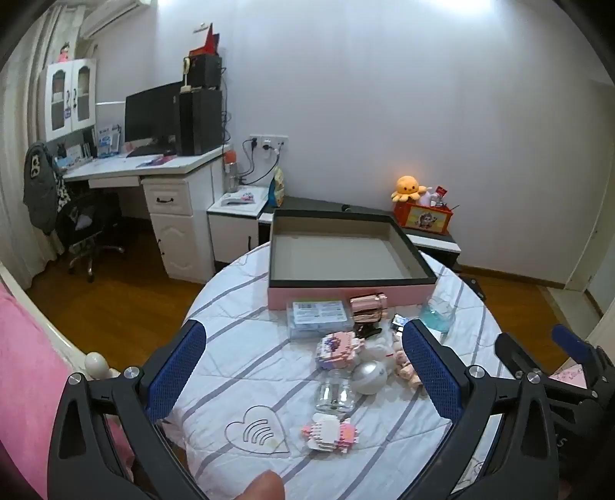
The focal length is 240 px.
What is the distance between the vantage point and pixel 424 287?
0.359m

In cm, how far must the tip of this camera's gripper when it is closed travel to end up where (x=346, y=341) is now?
17.3

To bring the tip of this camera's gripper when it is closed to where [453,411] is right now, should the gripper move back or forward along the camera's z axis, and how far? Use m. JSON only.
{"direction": "back", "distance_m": 0.077}

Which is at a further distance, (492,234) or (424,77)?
(492,234)

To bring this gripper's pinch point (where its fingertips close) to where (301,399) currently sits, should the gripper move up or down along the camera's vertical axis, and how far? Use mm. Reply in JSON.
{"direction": "down", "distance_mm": 137}

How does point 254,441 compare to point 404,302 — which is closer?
point 254,441

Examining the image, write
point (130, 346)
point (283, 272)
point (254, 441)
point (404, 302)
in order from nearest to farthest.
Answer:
1. point (254, 441)
2. point (404, 302)
3. point (283, 272)
4. point (130, 346)

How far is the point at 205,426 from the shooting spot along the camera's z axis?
0.196m

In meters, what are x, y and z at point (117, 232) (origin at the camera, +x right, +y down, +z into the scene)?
(-1.523, -0.173, 1.511)

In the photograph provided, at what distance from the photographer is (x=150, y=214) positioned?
3.588 feet

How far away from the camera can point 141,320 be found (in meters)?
1.069

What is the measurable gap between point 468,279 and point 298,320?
6.093 ft

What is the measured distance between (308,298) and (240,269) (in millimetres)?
153

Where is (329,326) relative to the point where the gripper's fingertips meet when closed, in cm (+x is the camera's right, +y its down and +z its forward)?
(3.8, 6.4, 17.5)

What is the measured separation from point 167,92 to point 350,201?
140.6cm

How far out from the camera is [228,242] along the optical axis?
133.9cm

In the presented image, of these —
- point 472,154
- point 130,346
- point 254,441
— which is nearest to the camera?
point 254,441

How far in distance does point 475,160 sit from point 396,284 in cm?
147.8

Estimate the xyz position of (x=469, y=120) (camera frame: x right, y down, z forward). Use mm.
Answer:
(1069, -845, 1049)

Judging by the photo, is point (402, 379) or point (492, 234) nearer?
point (402, 379)

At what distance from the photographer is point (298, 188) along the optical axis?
150.0 cm

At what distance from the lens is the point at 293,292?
0.339 metres

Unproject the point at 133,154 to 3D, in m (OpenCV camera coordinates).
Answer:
(-1.190, -0.698, 1.250)

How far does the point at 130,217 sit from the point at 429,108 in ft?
8.486

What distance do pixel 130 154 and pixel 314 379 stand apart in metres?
1.796

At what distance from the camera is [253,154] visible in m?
1.392

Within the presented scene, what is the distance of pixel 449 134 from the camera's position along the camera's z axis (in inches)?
44.85
